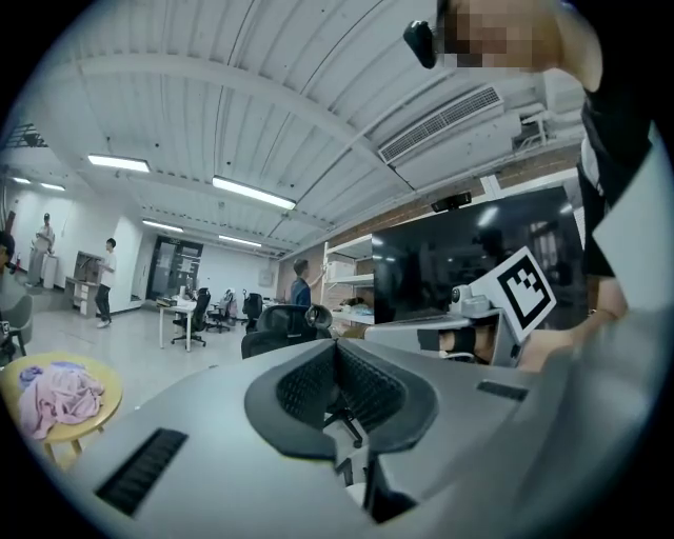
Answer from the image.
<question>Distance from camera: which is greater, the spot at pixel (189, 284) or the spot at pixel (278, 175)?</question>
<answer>spot at pixel (189, 284)</answer>
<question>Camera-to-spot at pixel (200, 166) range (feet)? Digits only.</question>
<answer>5.8</answer>
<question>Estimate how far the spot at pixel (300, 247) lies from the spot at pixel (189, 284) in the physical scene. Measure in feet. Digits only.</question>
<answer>10.5</answer>
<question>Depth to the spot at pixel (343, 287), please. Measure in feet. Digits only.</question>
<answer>9.7</answer>
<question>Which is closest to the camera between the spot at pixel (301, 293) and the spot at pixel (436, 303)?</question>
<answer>spot at pixel (436, 303)</answer>
